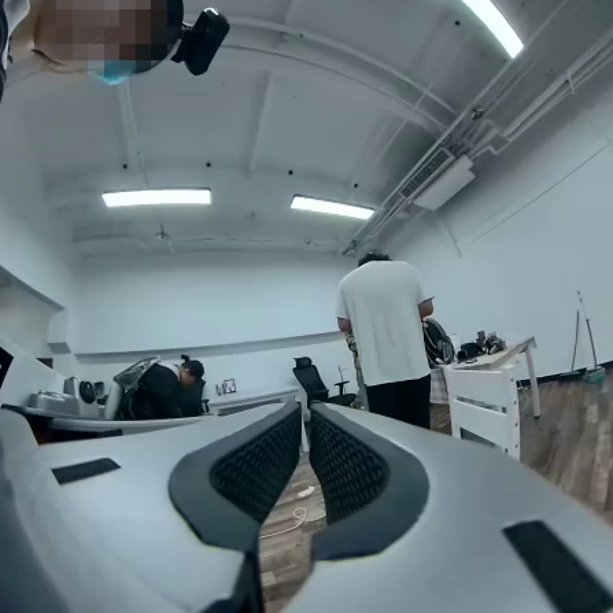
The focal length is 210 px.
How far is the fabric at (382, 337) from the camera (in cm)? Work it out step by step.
Actual span ≈ 63.8 cm
Edge pixels: (382, 262), (382, 383)
Span in the image = 383 - 262 = 121 px
Distance from the camera = focal length × actual span / span in the image = 210 × 63.8 / 121 = 110.7 cm
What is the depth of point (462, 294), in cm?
274.3
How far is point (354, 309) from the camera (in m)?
1.10
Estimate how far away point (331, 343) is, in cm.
359.2
